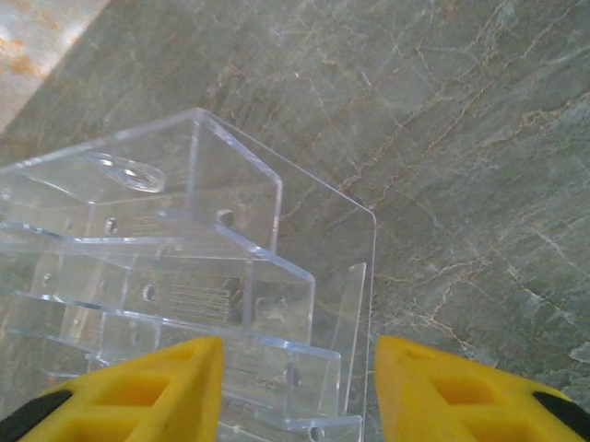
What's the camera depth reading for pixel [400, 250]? The depth is 14.4 cm.
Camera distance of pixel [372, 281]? Estimated at 14.8 cm.
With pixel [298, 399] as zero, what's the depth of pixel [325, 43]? Pixel [325, 43] sits 3.8 cm further back.
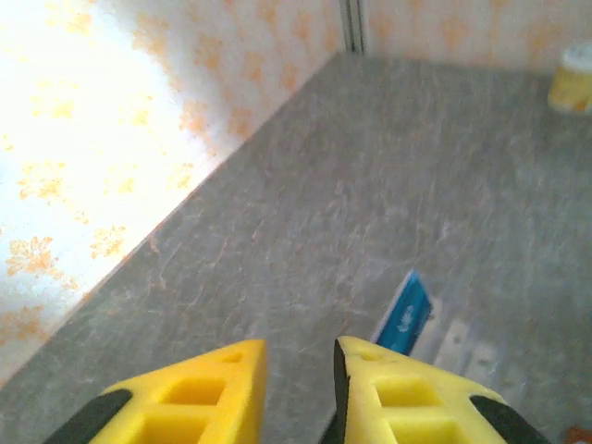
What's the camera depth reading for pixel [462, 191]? The depth is 46.6 cm.
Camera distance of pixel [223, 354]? Estimated at 8.3 cm.
